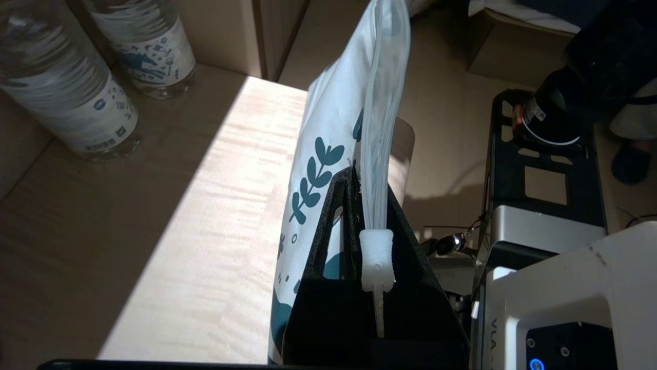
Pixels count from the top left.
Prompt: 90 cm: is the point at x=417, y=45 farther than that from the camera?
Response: Yes.

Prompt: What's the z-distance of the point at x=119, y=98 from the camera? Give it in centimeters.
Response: 29.1 cm.

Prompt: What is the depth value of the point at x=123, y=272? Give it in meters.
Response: 0.283 m.

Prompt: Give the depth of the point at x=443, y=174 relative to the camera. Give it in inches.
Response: 50.4 in.

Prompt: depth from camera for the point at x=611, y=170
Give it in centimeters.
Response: 136.0 cm.

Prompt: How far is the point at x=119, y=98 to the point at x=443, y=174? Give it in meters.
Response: 1.169 m.

